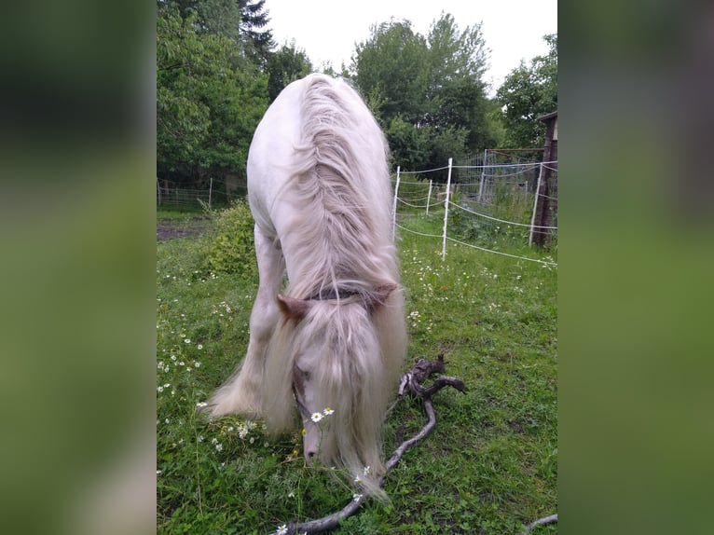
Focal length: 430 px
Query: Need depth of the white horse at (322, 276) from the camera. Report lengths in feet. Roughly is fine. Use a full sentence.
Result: The distance between the camera and the white horse at (322, 276) comes out to 5 feet.
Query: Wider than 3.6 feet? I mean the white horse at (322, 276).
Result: no
